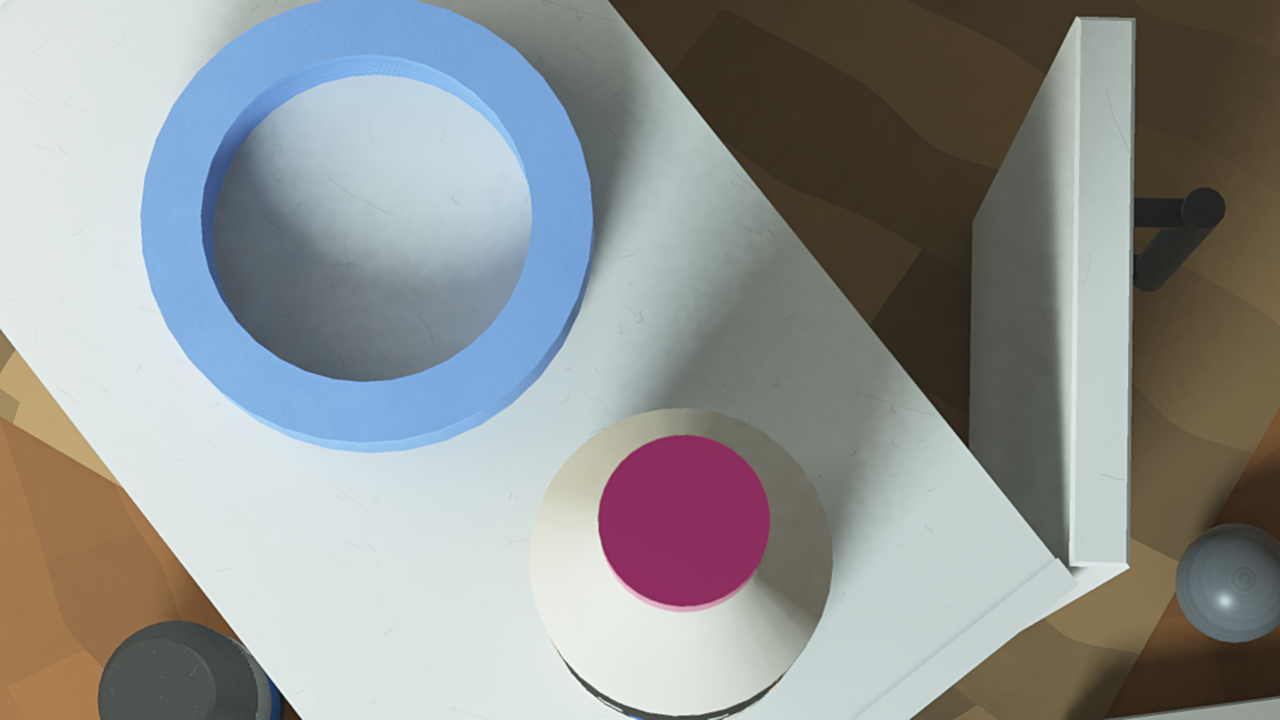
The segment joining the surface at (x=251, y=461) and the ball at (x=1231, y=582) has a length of 38.6 centimeters.
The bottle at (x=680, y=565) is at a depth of 67.4 centimeters.
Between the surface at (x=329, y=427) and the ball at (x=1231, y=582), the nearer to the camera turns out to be the surface at (x=329, y=427).
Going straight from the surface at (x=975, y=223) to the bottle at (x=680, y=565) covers 55.6 centimeters.
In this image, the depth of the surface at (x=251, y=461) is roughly 90.9 centimeters.
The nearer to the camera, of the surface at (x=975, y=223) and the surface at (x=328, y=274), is the surface at (x=328, y=274).
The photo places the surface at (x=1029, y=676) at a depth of 121.4 centimeters.
